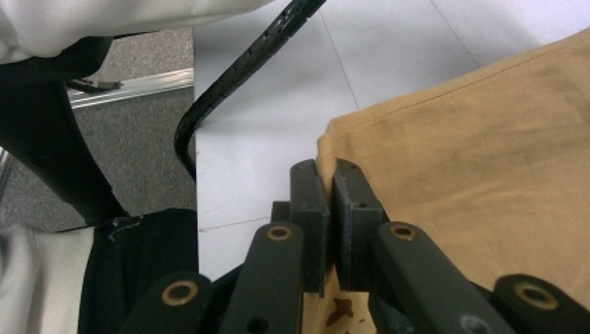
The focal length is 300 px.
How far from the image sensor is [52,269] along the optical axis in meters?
0.243

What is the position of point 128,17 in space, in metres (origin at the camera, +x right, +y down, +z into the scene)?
(-0.096, -0.086, 0.174)

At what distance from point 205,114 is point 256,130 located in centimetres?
3.3

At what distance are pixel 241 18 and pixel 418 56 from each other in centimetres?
14.3

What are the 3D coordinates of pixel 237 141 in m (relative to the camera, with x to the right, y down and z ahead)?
(-0.036, -0.016, 0.191)

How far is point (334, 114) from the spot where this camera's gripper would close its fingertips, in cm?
9.6

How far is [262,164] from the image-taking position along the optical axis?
0.182 meters

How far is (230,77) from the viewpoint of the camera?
16.2 centimetres

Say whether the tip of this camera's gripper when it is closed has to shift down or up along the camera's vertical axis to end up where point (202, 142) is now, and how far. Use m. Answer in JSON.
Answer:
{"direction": "up", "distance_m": 0.022}

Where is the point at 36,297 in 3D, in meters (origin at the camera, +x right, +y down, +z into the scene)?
(-0.191, 0.097, 0.223)

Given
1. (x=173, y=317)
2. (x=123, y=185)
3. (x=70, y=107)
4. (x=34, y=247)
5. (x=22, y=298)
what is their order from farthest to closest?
(x=123, y=185) → (x=70, y=107) → (x=34, y=247) → (x=22, y=298) → (x=173, y=317)

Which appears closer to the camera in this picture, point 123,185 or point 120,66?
point 123,185

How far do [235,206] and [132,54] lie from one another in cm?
125.2

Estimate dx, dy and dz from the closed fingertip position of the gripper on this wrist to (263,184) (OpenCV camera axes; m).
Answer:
(-0.027, 0.004, 0.063)

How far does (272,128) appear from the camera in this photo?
0.194 m

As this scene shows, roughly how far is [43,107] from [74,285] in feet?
0.486

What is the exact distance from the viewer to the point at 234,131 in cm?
19.5

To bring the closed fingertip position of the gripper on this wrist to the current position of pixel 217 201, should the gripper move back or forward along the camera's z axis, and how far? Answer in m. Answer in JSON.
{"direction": "forward", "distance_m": 0.059}

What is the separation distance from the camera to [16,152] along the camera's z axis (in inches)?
11.11

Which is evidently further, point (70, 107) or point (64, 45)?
point (70, 107)

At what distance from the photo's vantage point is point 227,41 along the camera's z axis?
0.235 meters

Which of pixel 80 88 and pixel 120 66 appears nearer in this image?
pixel 80 88

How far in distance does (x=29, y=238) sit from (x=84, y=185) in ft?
0.348

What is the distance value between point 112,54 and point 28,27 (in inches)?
47.44

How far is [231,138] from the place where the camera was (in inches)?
7.56

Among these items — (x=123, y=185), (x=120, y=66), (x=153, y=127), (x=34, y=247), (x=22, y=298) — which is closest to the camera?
(x=22, y=298)

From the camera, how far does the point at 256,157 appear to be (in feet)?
0.605
